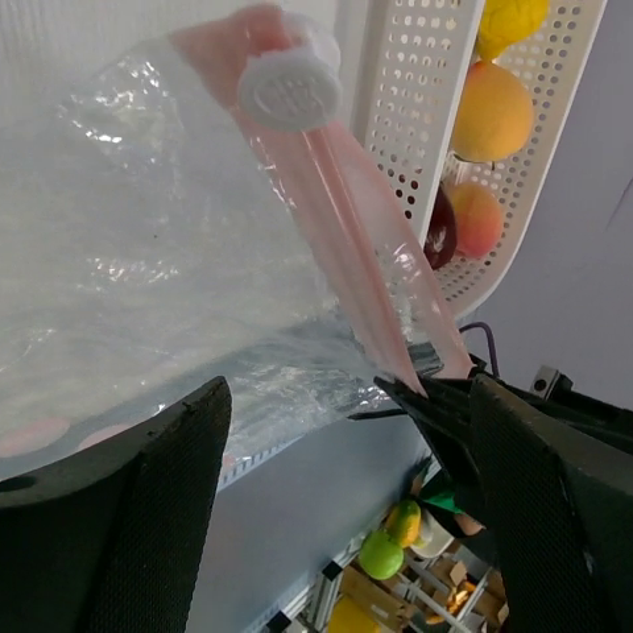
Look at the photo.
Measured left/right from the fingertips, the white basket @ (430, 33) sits 5.6 centimetres right.
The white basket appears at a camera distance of 33.2 centimetres.
